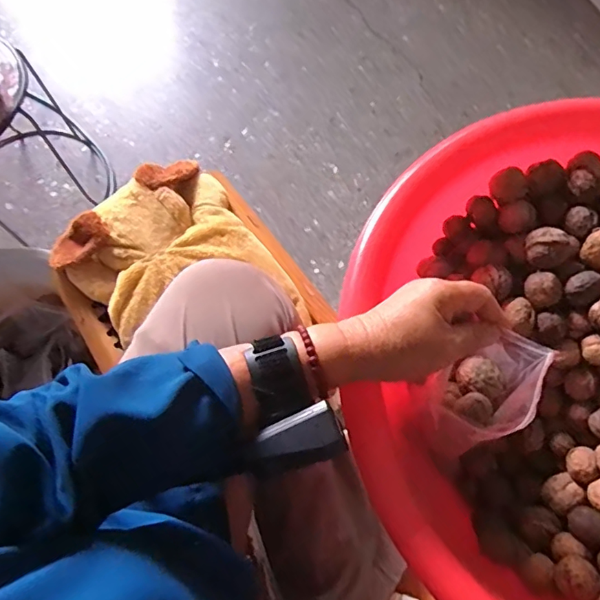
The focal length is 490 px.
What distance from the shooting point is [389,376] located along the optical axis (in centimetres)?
36.5

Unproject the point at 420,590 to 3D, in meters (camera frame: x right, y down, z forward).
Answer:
(0.134, 0.325, 0.552)

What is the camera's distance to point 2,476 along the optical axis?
0.841 ft

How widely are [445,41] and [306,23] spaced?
0.36 m

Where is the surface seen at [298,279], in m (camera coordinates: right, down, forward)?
(-0.001, -0.026, 0.631)

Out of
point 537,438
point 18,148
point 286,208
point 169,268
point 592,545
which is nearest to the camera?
point 592,545

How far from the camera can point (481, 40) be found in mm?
1286

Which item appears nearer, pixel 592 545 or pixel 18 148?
pixel 592 545

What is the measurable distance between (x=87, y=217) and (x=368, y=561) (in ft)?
1.74

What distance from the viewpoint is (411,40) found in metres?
1.28

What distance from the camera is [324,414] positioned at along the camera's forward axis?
1.090 feet

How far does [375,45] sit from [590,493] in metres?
1.15

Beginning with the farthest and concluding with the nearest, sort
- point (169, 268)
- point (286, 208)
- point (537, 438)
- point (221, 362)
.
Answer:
1. point (286, 208)
2. point (169, 268)
3. point (537, 438)
4. point (221, 362)

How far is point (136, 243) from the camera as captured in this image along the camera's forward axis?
62.9 centimetres

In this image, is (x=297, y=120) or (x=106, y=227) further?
(x=297, y=120)

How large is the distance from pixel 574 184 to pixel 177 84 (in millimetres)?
1004

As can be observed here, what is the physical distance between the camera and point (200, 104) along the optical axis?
1182 millimetres

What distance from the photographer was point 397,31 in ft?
4.25

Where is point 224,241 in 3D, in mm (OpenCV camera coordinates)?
(-94, -73, 617)

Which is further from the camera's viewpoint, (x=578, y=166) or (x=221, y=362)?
(x=578, y=166)

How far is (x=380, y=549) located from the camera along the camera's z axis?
1.805ft

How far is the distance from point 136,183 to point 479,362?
484mm

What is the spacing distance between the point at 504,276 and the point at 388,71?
896 millimetres
